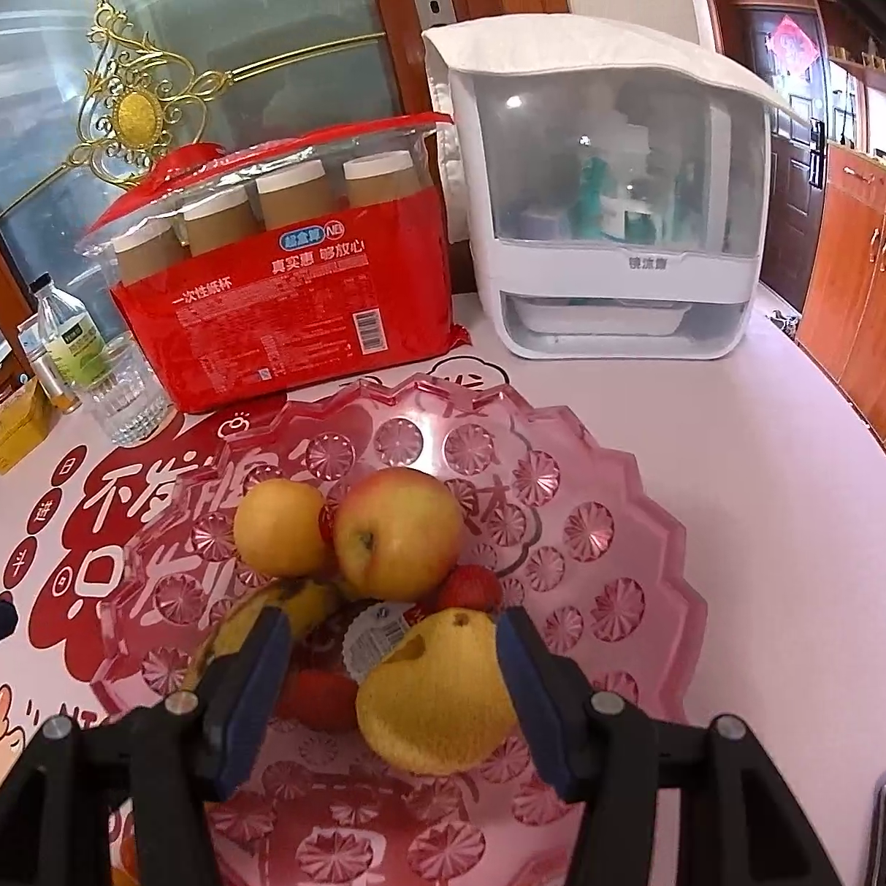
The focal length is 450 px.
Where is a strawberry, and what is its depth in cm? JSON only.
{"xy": [470, 588], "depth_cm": 20.7}
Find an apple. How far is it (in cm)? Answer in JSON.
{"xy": [396, 525], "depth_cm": 19.9}
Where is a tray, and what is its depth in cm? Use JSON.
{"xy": [340, 841], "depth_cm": 13.6}
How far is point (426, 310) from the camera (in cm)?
35.7
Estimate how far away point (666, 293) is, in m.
0.271
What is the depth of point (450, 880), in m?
0.107
